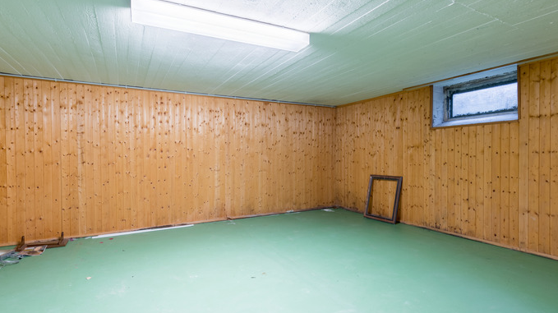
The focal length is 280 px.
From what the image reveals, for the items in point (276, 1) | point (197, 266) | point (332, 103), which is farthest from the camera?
point (332, 103)

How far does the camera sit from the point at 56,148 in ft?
13.8

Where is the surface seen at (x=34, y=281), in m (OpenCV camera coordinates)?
(-2.41, 1.23, 2.81)

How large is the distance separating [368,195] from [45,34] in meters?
5.34

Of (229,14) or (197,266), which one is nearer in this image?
(229,14)

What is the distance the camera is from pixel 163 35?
2633 millimetres

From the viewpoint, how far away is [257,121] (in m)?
5.77

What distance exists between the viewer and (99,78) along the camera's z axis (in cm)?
413

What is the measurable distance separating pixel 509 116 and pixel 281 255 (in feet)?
11.7

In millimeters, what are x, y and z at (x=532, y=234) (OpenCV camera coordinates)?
(3114, 959, 3484)

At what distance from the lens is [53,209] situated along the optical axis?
4.19 metres

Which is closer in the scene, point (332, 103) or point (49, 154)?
point (49, 154)

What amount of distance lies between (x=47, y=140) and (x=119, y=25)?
2.80 meters

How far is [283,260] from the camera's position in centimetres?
335

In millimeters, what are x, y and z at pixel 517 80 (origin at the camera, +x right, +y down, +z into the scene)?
(3037, -964, 3600)

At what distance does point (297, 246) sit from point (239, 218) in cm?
193

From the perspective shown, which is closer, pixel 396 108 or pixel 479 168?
pixel 479 168

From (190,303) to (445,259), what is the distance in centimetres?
286

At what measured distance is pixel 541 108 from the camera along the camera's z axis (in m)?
3.42

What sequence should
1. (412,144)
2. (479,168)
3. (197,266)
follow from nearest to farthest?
(197,266), (479,168), (412,144)

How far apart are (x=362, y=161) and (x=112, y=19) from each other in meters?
4.96

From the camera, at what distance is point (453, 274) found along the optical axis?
2915mm

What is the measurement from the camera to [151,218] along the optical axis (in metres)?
4.83
